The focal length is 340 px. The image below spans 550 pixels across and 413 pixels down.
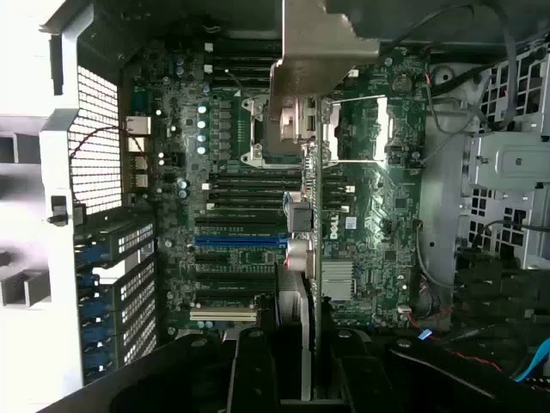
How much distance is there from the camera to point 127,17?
0.26m

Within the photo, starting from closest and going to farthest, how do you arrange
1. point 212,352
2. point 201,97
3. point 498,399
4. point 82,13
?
point 498,399 < point 212,352 < point 82,13 < point 201,97

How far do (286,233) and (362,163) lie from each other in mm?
110

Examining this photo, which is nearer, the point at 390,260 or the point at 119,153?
the point at 119,153

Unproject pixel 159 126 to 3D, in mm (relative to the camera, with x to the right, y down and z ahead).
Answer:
(-119, -88, 349)

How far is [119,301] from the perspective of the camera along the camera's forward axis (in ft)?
0.89

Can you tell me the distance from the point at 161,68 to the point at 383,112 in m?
0.22

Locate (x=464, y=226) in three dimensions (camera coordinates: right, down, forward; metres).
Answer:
(0.219, 0.018, 0.386)

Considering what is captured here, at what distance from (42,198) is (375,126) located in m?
0.37

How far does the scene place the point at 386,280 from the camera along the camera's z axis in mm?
377

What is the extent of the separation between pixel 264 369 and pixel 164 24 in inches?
12.80

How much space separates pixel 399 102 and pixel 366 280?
193 mm

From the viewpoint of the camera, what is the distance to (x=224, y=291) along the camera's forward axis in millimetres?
373

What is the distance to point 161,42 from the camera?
33.9 centimetres

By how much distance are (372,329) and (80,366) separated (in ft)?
0.95

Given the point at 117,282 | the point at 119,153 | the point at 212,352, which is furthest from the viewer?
the point at 119,153

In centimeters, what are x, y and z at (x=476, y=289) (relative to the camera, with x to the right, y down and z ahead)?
(18.7, 7.3, 31.0)

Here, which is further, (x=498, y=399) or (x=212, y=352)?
(x=212, y=352)

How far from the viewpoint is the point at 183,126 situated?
13.79 inches

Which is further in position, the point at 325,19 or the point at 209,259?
the point at 209,259

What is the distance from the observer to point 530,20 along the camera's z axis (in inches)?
11.22

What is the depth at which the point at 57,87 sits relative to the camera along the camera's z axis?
215mm

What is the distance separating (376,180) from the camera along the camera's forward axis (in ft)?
1.19
